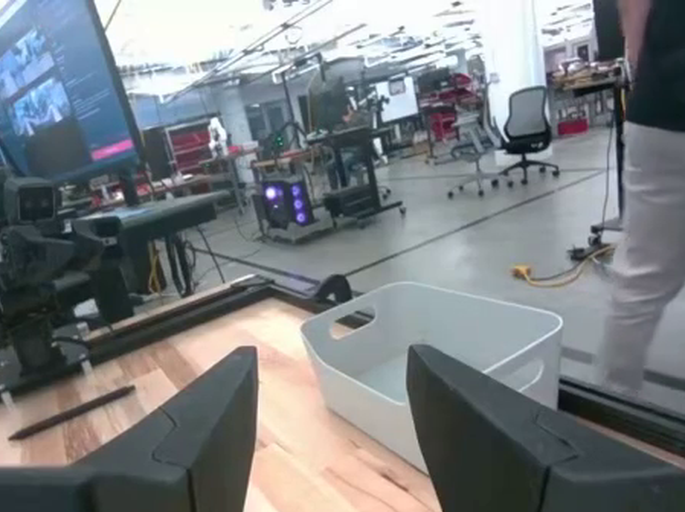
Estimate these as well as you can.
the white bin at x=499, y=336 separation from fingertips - 35.5 cm.
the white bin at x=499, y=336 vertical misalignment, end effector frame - Down: 13.8 cm.
